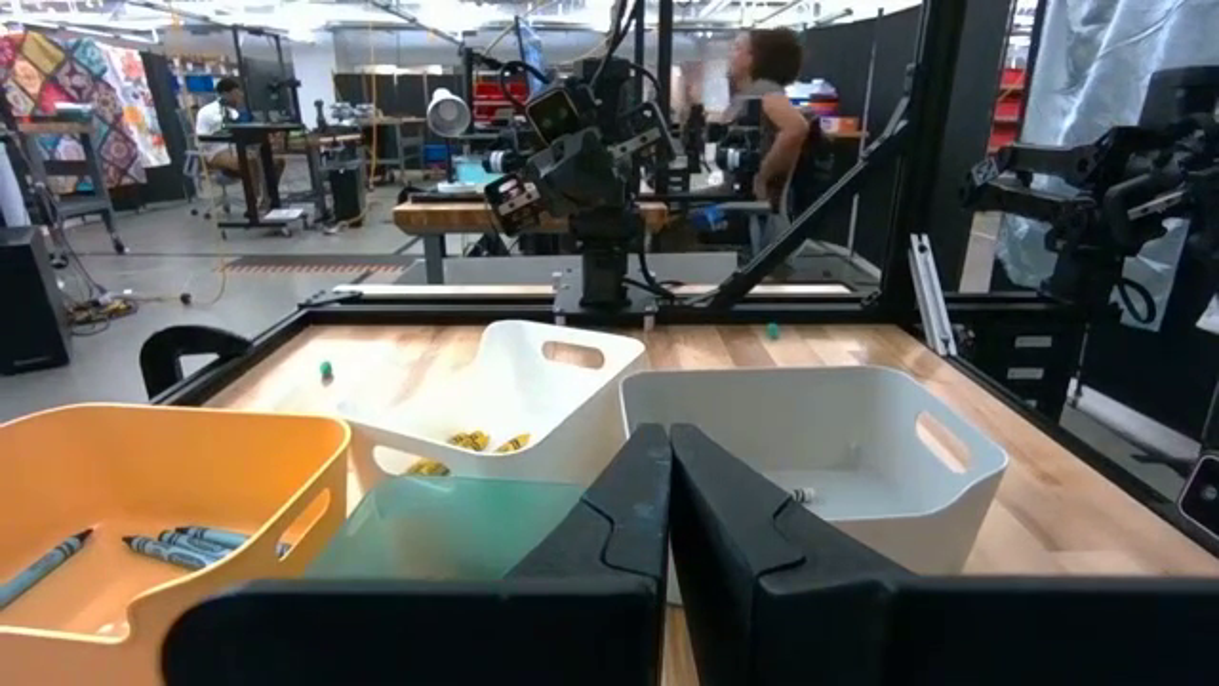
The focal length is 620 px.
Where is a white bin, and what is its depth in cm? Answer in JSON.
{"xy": [827, 427], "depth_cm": 43.7}
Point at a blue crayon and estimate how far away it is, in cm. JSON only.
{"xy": [58, 555], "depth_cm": 35.3}
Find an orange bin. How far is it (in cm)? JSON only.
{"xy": [120, 469], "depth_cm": 37.7}
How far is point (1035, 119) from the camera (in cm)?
238.7
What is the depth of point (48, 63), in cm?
440.3
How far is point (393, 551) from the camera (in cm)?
33.3
